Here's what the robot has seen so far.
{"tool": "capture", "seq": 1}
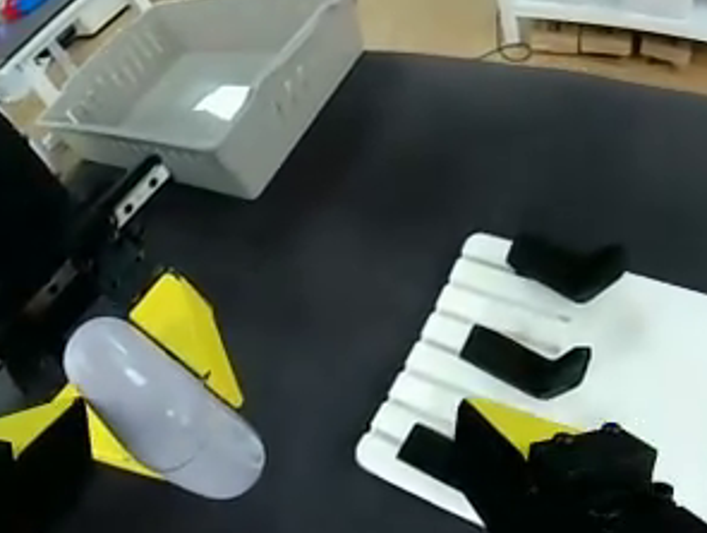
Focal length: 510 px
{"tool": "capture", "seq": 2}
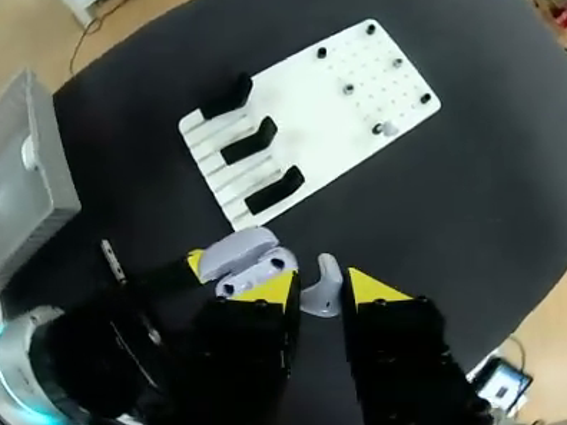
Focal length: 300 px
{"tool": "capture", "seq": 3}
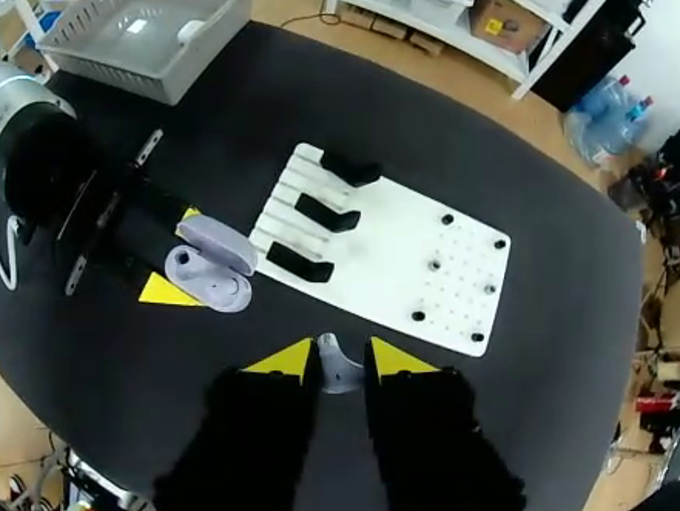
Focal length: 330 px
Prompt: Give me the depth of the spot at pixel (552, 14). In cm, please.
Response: 89.2

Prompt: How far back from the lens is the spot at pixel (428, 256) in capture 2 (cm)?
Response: 33.0

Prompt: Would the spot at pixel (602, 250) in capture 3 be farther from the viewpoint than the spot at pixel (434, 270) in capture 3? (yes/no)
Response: Yes.

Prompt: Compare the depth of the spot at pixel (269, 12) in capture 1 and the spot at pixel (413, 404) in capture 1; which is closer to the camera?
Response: spot at pixel (413, 404) in capture 1

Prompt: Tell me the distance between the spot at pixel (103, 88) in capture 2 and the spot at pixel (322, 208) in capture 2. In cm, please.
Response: 35.7

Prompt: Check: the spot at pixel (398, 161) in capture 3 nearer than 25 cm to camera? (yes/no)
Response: No.

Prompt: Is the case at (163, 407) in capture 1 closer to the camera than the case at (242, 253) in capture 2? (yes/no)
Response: Yes.

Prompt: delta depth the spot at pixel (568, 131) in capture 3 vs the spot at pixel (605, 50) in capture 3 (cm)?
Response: 50.0

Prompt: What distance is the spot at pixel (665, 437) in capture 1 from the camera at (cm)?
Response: 21.2

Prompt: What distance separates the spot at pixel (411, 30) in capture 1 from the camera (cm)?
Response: 184.0

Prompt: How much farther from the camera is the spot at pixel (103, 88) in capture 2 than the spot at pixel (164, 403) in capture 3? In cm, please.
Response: 7.3

